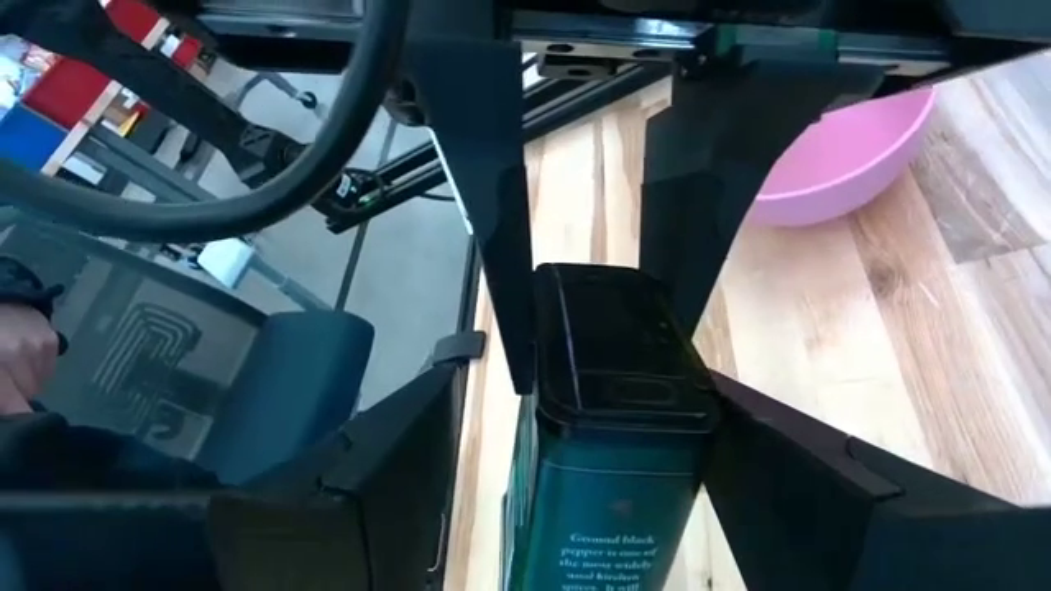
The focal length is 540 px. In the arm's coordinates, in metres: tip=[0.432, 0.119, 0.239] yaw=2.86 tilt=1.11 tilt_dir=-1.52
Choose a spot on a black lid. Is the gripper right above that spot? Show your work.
Black lid: pixel (616, 352)
Going straight down, the gripper lands at: (578, 389)
Error right in the image ≈ 0.013 m
Error up in the image ≈ -0.001 m
Image right, in the arm's axes = (cos(yaw), sin(yaw)) = (cos(2.86), sin(2.86)) = (-0.961, 0.278)
Image up, in the arm's axes = (-sin(yaw), cos(yaw)) = (-0.278, -0.961)
Move = error right · image right + error up · image up = 0.013 · (-0.961, 0.278) + (-0.001) · (-0.278, -0.961) = (-0.012, 0.005) m
Goal = tip + move = (0.432, 0.119) + (-0.012, 0.005) = (0.420, 0.124) m
Length of the move = √((-0.012)² + 0.005²) = 0.013 m
Lined up (within 0.02 m)? 0.013 < 0.02, so yes
